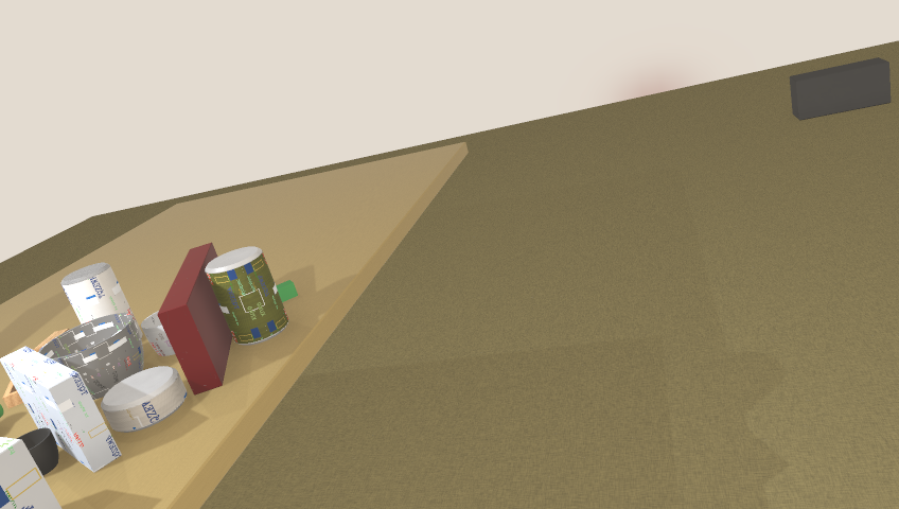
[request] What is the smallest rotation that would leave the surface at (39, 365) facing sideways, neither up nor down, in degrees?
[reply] 90
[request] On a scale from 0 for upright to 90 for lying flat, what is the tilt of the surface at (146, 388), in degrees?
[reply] 89
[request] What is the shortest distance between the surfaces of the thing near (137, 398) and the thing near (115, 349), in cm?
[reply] 5
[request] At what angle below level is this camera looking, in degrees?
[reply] 20
